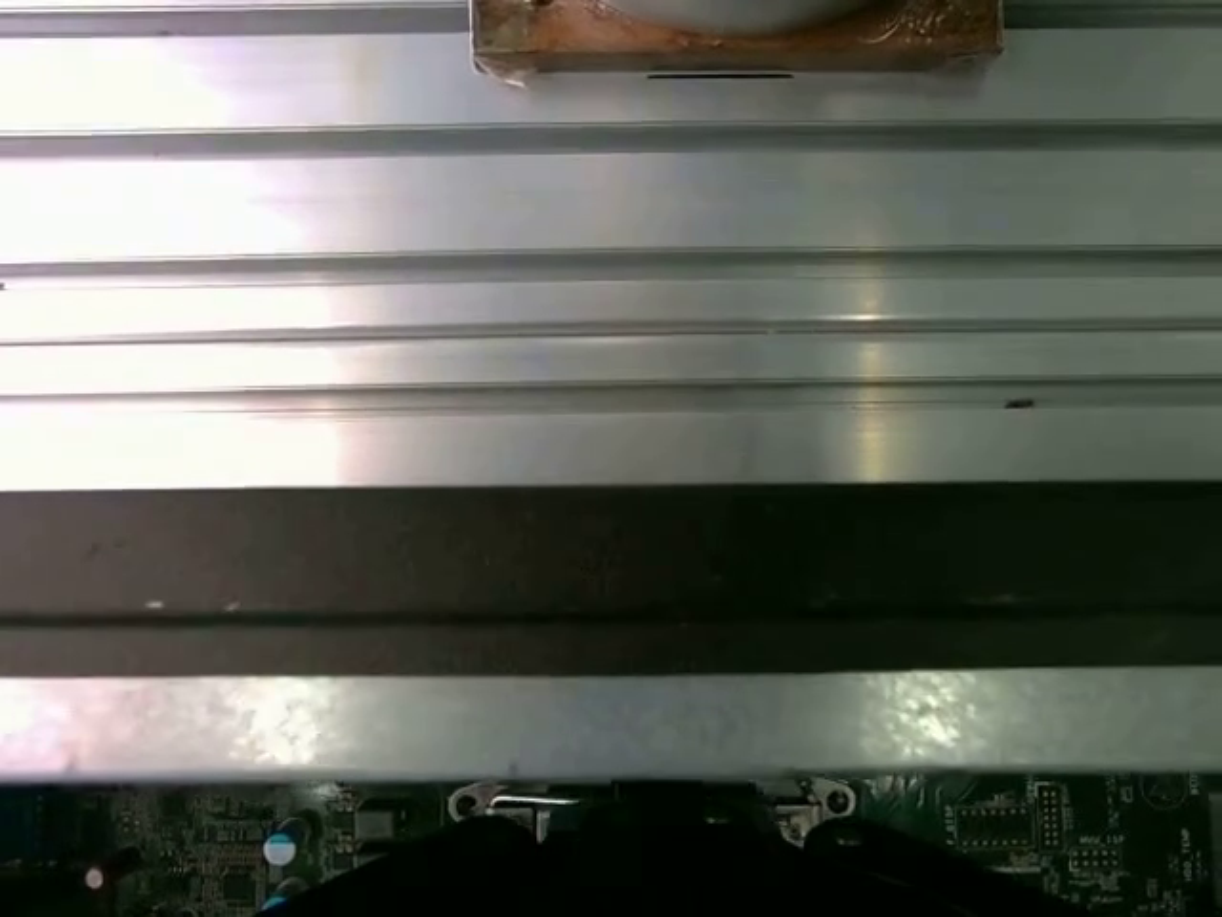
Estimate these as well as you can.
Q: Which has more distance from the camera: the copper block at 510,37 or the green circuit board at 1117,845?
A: the copper block
